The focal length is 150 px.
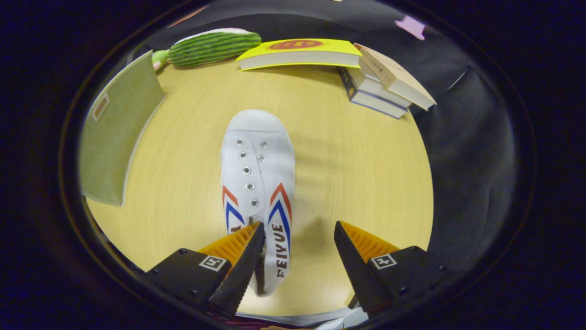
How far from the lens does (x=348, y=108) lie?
0.283m

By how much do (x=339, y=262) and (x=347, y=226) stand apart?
91 millimetres

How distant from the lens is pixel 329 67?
0.361 meters

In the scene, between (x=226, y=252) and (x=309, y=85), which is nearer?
(x=226, y=252)

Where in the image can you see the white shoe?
(257,183)

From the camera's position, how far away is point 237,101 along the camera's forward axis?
22.4 cm

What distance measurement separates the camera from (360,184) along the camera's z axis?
0.212 metres

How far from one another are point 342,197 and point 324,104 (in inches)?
8.11

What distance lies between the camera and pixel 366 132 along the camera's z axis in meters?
0.264

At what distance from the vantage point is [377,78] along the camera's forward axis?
0.233 m

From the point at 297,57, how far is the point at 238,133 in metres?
0.248

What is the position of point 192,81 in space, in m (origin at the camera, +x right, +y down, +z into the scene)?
(-0.259, -0.240, 0.226)

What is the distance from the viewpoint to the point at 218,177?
0.171m

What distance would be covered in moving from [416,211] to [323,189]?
9.41 inches

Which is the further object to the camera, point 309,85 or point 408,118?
point 408,118

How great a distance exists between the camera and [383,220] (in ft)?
0.642

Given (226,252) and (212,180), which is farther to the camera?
(212,180)

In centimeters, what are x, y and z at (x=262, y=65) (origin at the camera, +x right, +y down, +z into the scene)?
(-8.2, -27.1, 25.5)
